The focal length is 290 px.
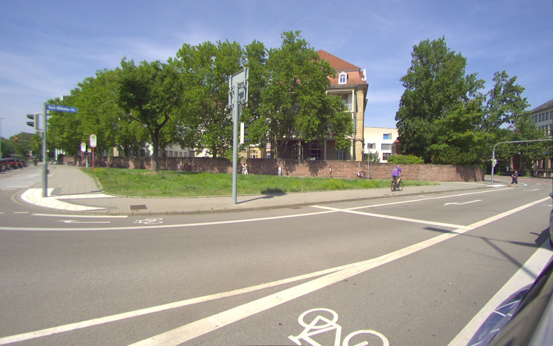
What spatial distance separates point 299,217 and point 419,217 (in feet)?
13.3

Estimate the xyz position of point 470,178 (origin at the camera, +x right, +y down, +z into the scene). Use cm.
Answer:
(2881, 116, 4166)

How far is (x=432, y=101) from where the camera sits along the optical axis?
47.3m

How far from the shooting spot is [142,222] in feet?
26.1

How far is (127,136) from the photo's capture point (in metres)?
50.1

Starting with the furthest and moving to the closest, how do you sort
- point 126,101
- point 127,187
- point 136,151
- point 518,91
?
point 136,151, point 518,91, point 126,101, point 127,187

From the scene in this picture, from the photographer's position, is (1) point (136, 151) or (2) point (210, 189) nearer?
(2) point (210, 189)

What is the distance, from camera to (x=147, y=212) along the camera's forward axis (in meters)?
9.19

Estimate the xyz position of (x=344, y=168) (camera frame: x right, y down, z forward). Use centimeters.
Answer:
(963, -17, 3829)

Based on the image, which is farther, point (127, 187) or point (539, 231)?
point (127, 187)

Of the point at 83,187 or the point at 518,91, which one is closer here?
the point at 83,187

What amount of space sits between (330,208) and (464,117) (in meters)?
38.0

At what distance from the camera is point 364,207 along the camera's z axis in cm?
1187

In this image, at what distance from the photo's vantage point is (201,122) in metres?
40.6

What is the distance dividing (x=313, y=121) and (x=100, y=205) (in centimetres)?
2858

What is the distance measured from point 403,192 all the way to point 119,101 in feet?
74.3

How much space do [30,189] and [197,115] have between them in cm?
3256

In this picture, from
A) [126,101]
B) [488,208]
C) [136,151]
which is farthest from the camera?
[136,151]

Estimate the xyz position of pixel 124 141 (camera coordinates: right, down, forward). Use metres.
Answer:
(-29.51, -5.36, 56.83)

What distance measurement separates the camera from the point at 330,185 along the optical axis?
60.2 ft

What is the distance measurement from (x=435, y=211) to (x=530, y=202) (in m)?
7.71

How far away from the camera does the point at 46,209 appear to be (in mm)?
9098

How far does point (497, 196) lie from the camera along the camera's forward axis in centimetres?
1840
